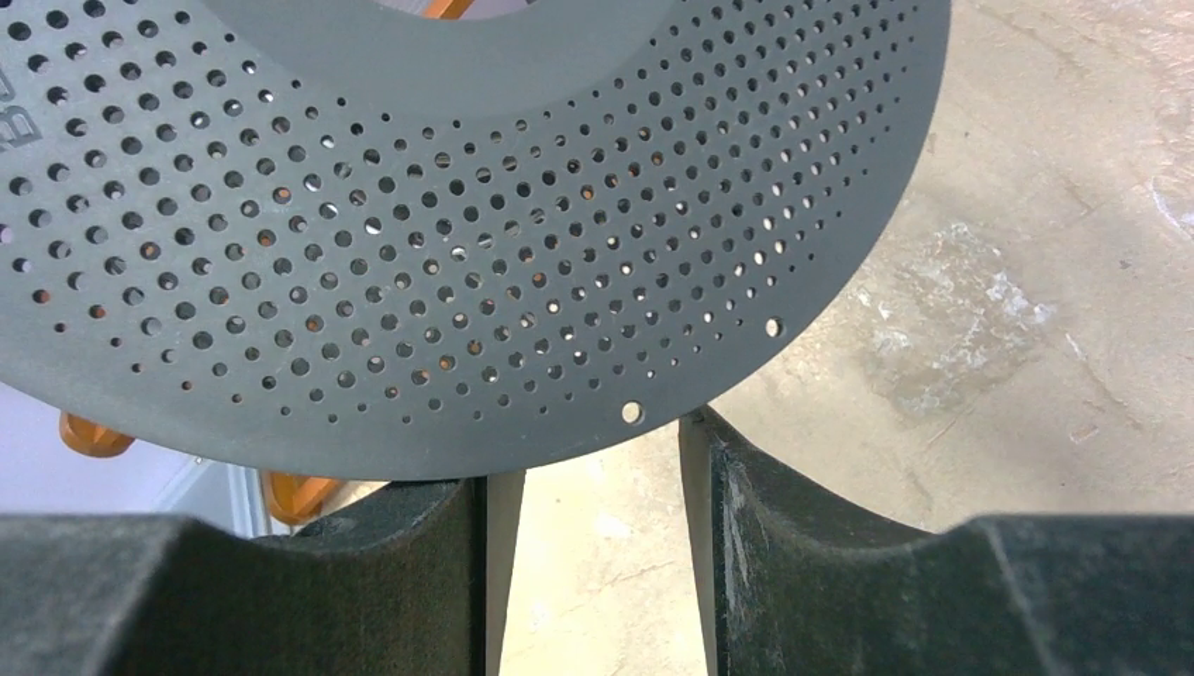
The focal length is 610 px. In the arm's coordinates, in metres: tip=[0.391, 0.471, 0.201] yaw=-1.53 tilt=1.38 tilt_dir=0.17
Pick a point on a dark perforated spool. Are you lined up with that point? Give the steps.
Dark perforated spool: at (409, 247)
Where the gripper would land, going straight down: (601, 410)
Offset right in the picture: about 0.015 m (measured in the arm's xy plane; from this camera angle, the point appears left of the landing spot)
Offset up in the picture: about 0.001 m
Picture right, in the arm's axes = (cos(yaw), sin(yaw)) = (cos(-1.53), sin(-1.53)) = (0.041, -0.999)
Picture up, in the arm's axes = (-sin(yaw), cos(yaw)) = (0.999, 0.041)
Move = offset right * picture right + offset up * picture up = 0.015 * (0.041, -0.999) + 0.001 * (0.999, 0.041) = (0.002, -0.015) m
New position = tip + move = (0.391, 0.471) + (0.002, -0.015) = (0.393, 0.456) m
Distance to move = sqrt(0.002^2 + (-0.015)^2) = 0.015 m
Lined up (within 0.02 m)? 0.015 < 0.02, so yes
